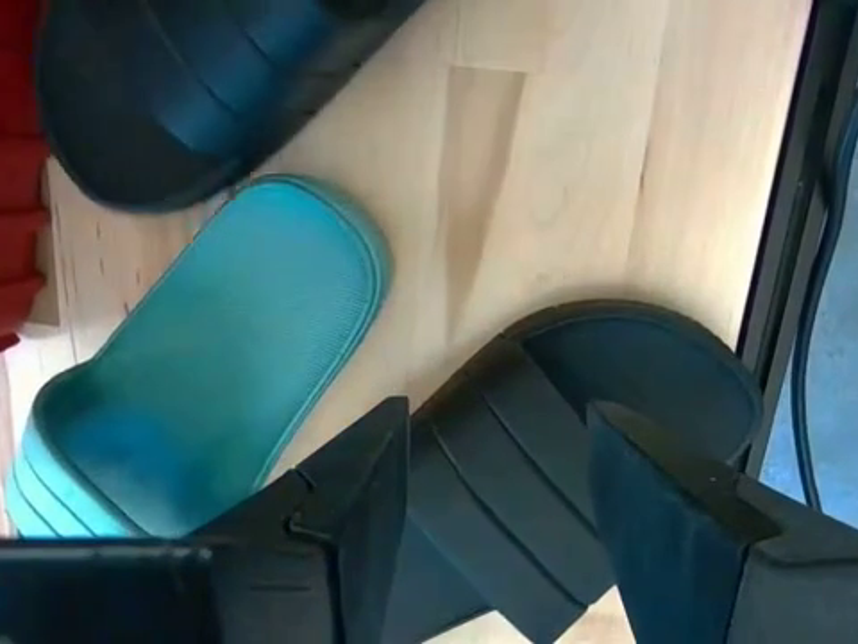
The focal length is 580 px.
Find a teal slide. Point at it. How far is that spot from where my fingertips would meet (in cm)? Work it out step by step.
Where the fingertips would meet: at (508, 428), depth ≈ 11.0 cm
Teal slide: at (201, 394), depth ≈ 25.5 cm
Ahead = object depth - fingertip depth = 25.5 - 11.0 = 14.5 cm
Right of the fingertips ≈ -12.2 cm
Down from the fingertips ≈ 1.1 cm
Straight-line distance = √(ahead² + right² + down²) = √(14.5² + (-12.2)² + 1.1²) = 19.0 cm
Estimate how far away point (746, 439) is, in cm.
24.0
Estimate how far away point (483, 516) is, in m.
0.23
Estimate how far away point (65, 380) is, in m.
0.24
